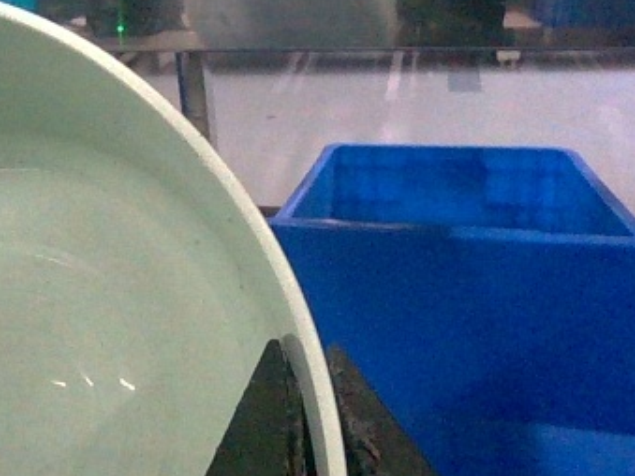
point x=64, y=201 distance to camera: 0.11 m
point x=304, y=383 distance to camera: 0.08 m
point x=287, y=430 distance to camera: 0.08 m
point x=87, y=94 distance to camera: 0.09 m
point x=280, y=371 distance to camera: 0.09 m
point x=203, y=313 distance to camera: 0.11 m
